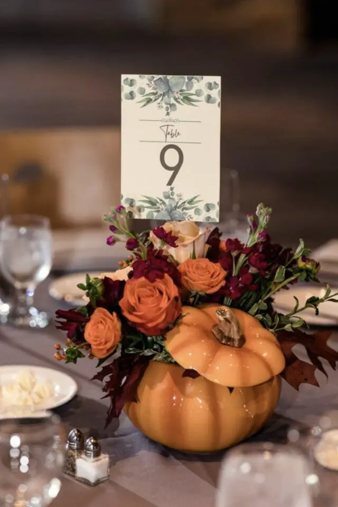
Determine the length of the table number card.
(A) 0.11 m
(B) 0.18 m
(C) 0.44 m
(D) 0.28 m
(B) 0.18 m
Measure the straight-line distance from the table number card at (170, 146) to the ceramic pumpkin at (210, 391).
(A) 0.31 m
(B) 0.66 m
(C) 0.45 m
(A) 0.31 m
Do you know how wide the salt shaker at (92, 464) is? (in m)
0.04 m
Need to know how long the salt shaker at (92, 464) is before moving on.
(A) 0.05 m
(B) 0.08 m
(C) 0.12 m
(A) 0.05 m
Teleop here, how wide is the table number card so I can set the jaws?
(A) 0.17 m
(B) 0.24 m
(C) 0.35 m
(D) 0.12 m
(D) 0.12 m
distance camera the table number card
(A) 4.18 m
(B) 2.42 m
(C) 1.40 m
(C) 1.40 m
